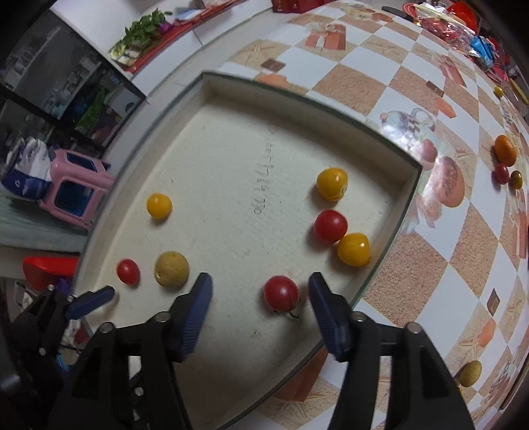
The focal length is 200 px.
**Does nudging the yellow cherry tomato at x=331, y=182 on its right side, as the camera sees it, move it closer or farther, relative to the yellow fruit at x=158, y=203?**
closer

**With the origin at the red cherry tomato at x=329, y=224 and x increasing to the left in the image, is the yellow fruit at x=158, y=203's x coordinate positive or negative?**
positive

